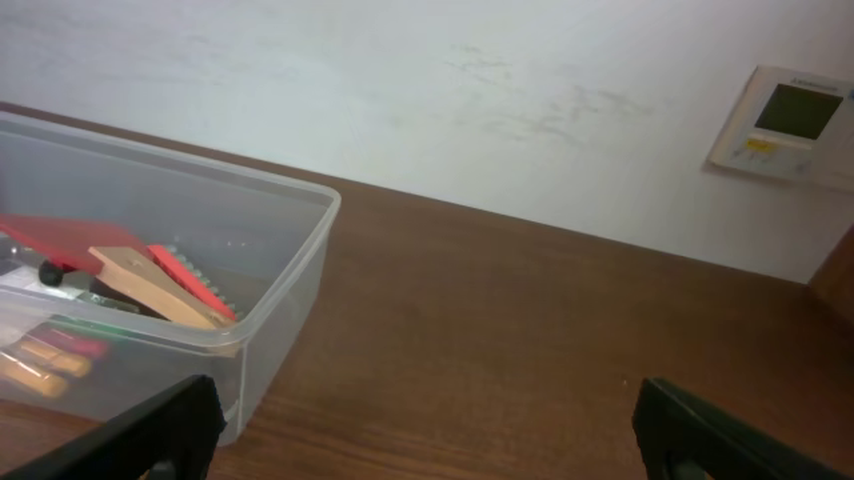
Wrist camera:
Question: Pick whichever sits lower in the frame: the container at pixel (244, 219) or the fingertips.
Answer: the fingertips

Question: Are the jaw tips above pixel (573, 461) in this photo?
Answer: yes

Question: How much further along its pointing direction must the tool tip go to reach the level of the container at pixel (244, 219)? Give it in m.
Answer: 0.27

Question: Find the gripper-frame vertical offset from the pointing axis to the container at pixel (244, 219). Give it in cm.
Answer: 7 down

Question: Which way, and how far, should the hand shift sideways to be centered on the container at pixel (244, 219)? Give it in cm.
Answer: 15 to the left

